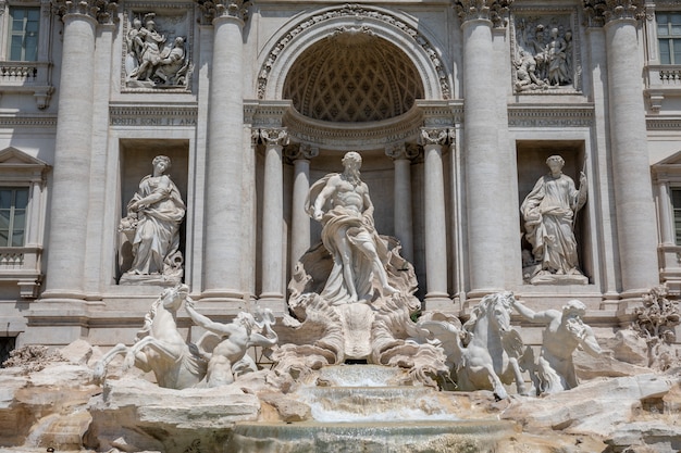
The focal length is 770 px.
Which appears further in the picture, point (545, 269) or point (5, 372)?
point (545, 269)

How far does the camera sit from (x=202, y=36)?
21.3 meters

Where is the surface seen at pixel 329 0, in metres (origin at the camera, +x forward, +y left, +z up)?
(21.70, 0.32, 6.34)

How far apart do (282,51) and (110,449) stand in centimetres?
1222

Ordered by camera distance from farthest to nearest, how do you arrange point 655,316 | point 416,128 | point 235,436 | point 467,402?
point 416,128 → point 655,316 → point 467,402 → point 235,436

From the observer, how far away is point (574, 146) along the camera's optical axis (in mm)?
21656

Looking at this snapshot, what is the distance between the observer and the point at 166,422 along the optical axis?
12672 mm

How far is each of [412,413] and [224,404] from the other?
12.0 feet

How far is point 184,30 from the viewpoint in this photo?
2184cm

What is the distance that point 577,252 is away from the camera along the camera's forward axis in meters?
20.9

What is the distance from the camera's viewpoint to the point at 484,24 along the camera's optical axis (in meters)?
21.1

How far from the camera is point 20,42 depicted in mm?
22203

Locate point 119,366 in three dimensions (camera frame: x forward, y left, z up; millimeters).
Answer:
(16547, 4729, -2998)

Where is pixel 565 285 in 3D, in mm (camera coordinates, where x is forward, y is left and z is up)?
(20422, -5923, -1549)

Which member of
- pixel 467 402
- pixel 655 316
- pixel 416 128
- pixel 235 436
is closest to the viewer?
pixel 235 436

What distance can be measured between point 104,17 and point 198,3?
2.57 meters

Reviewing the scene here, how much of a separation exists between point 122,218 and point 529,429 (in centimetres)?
1237

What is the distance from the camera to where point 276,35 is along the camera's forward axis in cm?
2153

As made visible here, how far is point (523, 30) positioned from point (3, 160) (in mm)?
14958

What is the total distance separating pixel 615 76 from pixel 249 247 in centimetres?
1086

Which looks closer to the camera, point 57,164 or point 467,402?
point 467,402

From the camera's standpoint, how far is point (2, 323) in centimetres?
2023

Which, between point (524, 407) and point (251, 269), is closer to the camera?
point (524, 407)
